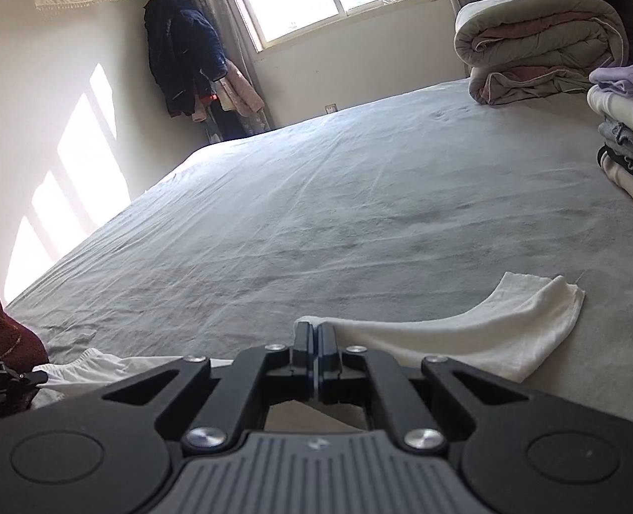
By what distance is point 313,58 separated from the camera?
240.2cm

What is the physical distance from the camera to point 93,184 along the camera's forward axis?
75.93 inches

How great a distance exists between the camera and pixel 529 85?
0.777 meters

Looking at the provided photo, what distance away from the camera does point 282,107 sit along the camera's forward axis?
2675mm

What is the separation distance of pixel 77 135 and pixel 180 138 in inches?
36.41

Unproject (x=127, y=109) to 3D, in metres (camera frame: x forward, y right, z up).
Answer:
(2.185, -1.306, 1.005)

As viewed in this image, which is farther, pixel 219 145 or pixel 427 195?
pixel 219 145

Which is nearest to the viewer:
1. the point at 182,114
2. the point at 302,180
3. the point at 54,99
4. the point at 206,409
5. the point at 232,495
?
the point at 232,495

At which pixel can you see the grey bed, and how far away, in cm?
[363,190], 67.4 cm

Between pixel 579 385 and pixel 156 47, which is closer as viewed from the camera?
pixel 579 385

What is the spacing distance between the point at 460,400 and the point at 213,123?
2924 mm

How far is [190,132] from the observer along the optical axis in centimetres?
271.5

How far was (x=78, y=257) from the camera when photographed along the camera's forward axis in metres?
1.098

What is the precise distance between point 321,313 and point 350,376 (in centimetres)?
32.3

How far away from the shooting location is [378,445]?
0.182 feet

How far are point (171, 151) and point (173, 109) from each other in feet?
1.028

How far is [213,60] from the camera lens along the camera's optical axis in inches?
87.62

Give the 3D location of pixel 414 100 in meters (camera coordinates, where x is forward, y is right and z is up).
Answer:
(1.235, 0.357, 0.567)
